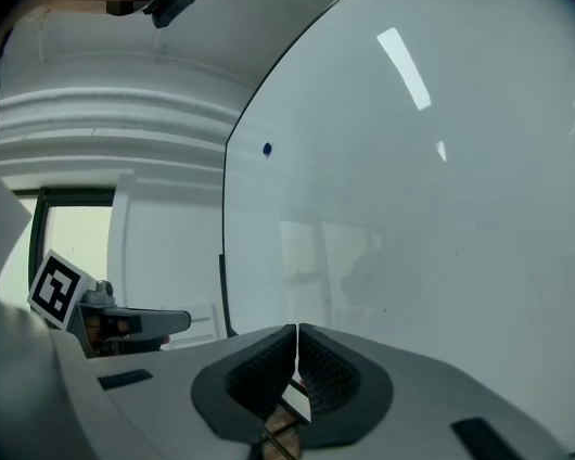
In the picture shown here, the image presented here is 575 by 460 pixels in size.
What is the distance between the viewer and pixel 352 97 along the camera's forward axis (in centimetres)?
19.6

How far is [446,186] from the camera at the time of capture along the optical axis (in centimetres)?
10.8

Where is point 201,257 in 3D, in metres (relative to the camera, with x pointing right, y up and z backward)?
(-0.646, -0.198, -1.146)

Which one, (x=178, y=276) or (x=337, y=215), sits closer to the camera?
(x=337, y=215)

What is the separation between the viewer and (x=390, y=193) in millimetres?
154

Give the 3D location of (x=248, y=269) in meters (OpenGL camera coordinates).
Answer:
(-0.108, -0.109, -0.442)

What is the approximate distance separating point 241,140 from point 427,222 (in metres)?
0.660

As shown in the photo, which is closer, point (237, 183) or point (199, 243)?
point (237, 183)

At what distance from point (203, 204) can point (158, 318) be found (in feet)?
4.153

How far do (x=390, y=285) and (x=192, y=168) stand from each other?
154.4 cm

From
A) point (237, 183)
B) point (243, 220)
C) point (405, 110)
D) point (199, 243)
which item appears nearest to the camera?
point (405, 110)

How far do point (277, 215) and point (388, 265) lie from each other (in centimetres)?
23.3

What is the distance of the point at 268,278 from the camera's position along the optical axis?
348 millimetres

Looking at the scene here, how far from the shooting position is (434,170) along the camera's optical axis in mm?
117

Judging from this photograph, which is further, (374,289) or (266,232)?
(266,232)

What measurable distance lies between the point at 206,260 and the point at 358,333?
4.000 ft

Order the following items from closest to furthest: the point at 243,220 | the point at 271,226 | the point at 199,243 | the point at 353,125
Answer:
the point at 353,125, the point at 271,226, the point at 243,220, the point at 199,243

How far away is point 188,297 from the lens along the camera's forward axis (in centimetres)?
102.3

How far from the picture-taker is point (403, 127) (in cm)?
14.1

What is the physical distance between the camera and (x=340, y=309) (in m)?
0.193

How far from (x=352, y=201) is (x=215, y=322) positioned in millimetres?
1291

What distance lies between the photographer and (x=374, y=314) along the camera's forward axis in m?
0.155

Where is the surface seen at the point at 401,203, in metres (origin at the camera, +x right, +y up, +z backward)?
(0.115, 0.029, -0.143)
